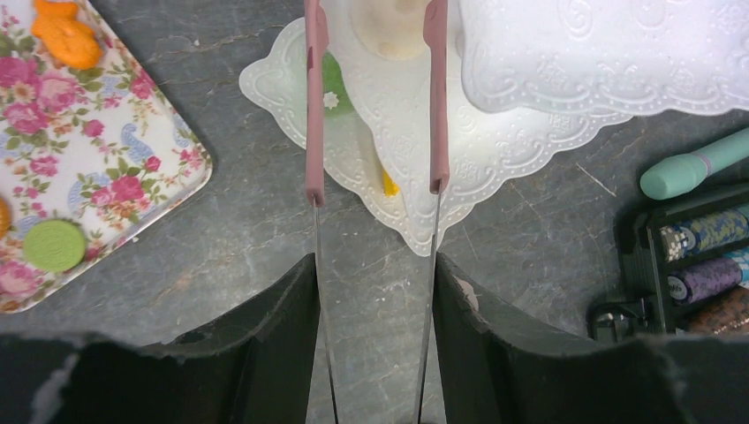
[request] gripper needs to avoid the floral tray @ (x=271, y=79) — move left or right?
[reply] right
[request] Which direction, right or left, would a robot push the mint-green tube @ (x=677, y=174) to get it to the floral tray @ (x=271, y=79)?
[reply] left
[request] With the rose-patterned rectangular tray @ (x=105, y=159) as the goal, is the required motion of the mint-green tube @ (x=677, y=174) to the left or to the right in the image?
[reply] left
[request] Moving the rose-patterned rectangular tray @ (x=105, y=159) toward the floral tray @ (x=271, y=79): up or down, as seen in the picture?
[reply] up
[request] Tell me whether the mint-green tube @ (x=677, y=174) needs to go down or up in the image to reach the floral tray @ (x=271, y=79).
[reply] up
